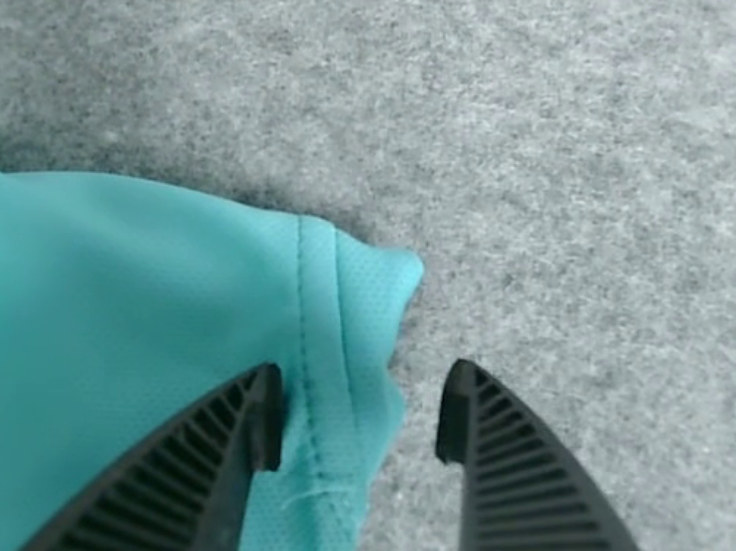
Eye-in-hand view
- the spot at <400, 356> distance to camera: 147 mm
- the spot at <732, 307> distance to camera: 160 mm
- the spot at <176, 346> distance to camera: 133 mm
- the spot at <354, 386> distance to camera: 131 mm
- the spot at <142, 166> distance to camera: 152 mm
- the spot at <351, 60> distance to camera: 164 mm
